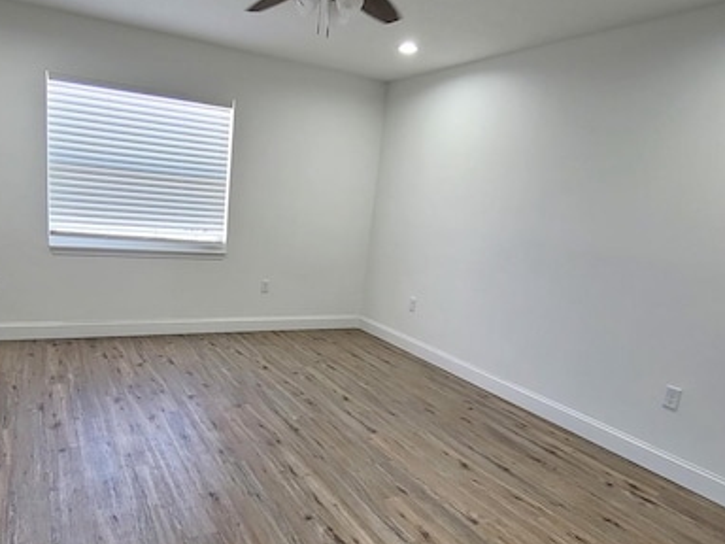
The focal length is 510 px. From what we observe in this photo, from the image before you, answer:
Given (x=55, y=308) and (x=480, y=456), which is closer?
(x=480, y=456)

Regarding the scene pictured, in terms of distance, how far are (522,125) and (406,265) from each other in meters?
1.57

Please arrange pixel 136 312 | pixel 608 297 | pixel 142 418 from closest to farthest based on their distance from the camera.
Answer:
1. pixel 142 418
2. pixel 608 297
3. pixel 136 312

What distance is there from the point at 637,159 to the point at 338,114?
268 cm

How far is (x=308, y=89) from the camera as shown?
480 centimetres

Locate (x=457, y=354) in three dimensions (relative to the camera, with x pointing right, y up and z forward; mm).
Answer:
(763, -704, 4306)

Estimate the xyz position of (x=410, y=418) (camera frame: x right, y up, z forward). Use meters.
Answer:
(0.29, -0.96, 3.26)

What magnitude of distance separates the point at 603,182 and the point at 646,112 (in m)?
0.42

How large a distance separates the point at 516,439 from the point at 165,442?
2087 millimetres

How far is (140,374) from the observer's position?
3404 millimetres

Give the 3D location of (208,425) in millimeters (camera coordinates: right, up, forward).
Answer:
(-898, -893, 2774)

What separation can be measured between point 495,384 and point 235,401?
198 cm

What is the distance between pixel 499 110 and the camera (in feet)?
13.4

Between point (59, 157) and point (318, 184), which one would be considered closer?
point (59, 157)

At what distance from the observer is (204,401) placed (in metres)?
3.10

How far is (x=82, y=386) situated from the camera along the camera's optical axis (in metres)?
3.08

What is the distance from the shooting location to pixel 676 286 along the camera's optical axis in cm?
300

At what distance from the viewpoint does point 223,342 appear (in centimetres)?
440

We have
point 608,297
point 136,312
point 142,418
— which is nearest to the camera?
point 142,418

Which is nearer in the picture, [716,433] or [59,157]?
[716,433]

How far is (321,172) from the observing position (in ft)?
16.4

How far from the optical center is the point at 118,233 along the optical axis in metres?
4.14

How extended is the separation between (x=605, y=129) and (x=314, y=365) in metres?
2.54
